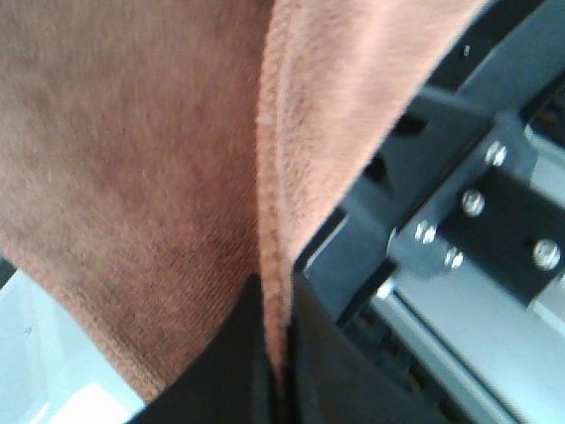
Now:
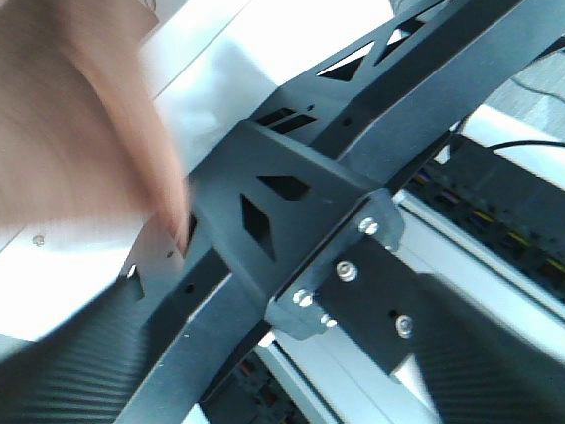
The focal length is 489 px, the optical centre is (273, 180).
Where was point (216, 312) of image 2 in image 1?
[334, 258]
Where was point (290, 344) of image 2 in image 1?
[412, 289]
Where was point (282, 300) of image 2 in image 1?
[404, 233]
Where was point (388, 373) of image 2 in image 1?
[526, 305]
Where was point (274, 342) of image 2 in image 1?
[393, 292]
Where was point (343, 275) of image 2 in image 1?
[469, 210]
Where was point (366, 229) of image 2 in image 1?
[494, 158]
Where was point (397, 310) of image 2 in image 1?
[533, 239]
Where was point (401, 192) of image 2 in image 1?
[530, 131]
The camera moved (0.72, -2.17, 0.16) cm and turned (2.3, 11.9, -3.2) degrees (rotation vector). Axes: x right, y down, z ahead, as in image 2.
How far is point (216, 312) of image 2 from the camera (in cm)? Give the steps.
Match in image 1: (334, 258)
Lens distortion: small
Without the rotation = (334, 258) rotated by (-2.3, -11.9, 3.2) degrees = (227, 278)
Parallax in y = 278 - 312 = -34 px
Pixels from centre = 278 - 180 = 98 px
Depth = (focal length × move down - pixels from centre × move ahead) / parallax = (489 × (-2.17) - 98 × 0.16) / (-34) = (-1061.13 - 15.68) / (-34) = -1076.81 / (-34) = 31.7 cm
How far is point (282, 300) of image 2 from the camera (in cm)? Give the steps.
Match in image 1: (404, 233)
Lens distortion: small
Without the rotation = (404, 233) rotated by (-2.3, -11.9, 3.2) degrees = (296, 255)
Parallax in y = 255 - 300 = -45 px
Pixels from centre = 255 - 180 = 75 px
Depth = (focal length × move down - pixels from centre × move ahead) / parallax = (489 × (-2.17) - 75 × 0.16) / (-45) = (-1061.13 - 12) / (-45) = -1073.13 / (-45) = 23.8 cm
